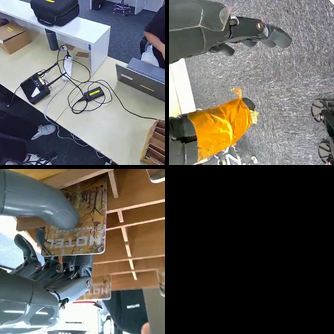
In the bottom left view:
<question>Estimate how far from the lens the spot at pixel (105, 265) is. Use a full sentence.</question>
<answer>Measured from the camera, the spot at pixel (105, 265) is 233 mm away.</answer>
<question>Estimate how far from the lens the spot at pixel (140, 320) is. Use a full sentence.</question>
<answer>Measured from the camera, the spot at pixel (140, 320) is 849 mm away.</answer>
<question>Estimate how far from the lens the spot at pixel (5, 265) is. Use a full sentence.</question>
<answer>Measured from the camera, the spot at pixel (5, 265) is 3257 mm away.</answer>
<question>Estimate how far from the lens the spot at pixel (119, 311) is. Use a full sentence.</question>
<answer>Measured from the camera, the spot at pixel (119, 311) is 930 mm away.</answer>
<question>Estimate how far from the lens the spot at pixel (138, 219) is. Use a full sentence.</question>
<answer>Measured from the camera, the spot at pixel (138, 219) is 155 mm away.</answer>
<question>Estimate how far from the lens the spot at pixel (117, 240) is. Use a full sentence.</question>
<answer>Measured from the camera, the spot at pixel (117, 240) is 210 mm away.</answer>
